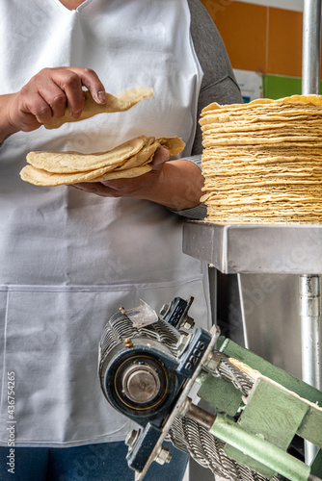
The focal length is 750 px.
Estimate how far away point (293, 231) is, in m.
0.67
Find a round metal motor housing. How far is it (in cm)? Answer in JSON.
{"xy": [139, 379], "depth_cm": 67.4}
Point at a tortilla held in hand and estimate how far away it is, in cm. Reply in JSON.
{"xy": [97, 163], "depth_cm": 79.0}
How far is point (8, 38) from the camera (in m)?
0.95
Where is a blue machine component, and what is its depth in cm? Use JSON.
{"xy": [147, 370], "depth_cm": 67.2}
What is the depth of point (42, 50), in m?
0.97
